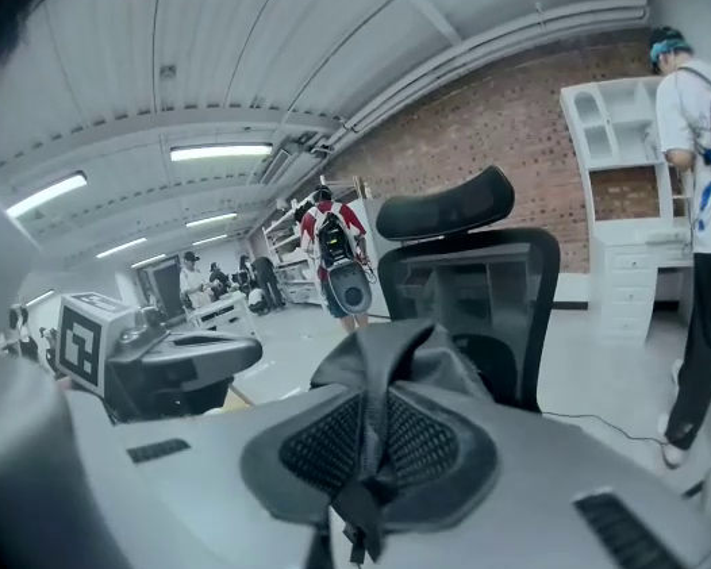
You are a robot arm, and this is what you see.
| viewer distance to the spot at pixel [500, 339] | 17.7 inches |
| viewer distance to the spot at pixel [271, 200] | 182.0 inches |
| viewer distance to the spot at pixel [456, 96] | 57.2 inches |
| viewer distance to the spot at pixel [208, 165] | 100.7 inches |
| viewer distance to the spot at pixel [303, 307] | 164.8 inches |
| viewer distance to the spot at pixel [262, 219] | 190.5 inches |
